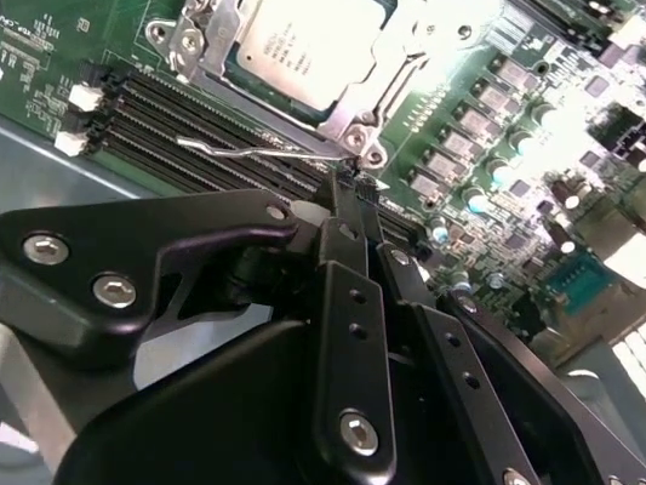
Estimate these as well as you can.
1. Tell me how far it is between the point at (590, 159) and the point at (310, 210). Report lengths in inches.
about 5.0 inches
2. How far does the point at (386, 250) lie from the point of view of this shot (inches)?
about 5.0 inches
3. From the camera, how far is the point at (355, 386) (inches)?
about 2.8 inches
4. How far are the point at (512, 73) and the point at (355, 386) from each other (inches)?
about 5.5 inches
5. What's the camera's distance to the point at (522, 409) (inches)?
about 3.9 inches
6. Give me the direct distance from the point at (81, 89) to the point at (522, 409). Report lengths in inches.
about 6.5 inches
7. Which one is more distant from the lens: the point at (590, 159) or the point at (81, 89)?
the point at (590, 159)
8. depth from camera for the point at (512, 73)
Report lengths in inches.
about 6.6 inches
